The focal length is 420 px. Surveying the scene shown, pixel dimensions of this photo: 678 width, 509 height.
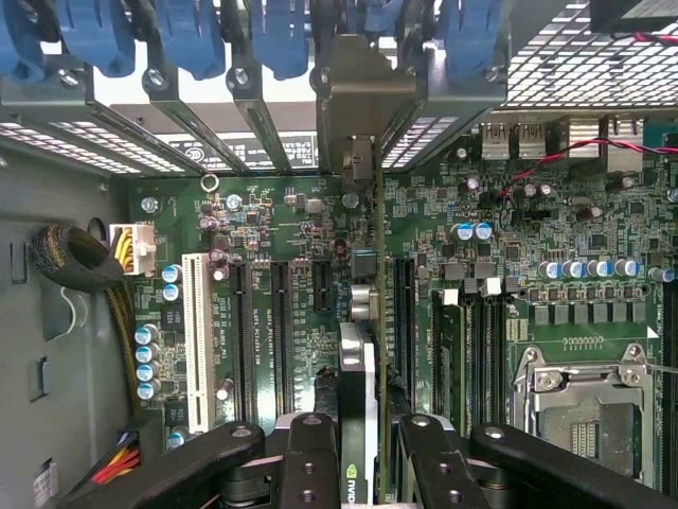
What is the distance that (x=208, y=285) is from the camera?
0.670ft

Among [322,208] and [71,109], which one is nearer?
[71,109]

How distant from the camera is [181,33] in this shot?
86mm

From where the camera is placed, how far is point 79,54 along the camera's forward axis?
0.293 ft

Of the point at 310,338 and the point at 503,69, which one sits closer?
the point at 503,69

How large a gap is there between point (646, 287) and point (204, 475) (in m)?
0.23

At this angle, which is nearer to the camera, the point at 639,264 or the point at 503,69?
the point at 503,69

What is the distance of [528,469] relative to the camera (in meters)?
0.08

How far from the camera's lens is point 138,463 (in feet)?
0.62

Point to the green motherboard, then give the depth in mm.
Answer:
[296, 232], 210 mm

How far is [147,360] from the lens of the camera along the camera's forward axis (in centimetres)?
20.1

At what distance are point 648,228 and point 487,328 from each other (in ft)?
0.33

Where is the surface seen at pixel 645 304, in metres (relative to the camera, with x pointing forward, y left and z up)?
(0.217, -0.162, -0.024)

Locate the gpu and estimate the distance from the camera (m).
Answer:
[358, 386], 0.134 m

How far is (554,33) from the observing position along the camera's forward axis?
0.366 ft

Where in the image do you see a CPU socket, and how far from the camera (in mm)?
(587,407), 216 mm

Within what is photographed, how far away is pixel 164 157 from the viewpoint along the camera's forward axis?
0.17m

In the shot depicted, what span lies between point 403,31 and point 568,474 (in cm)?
10.2

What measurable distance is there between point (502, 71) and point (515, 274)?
0.442 feet

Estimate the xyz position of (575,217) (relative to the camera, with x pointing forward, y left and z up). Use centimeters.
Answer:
(21.5, -12.3, 2.2)
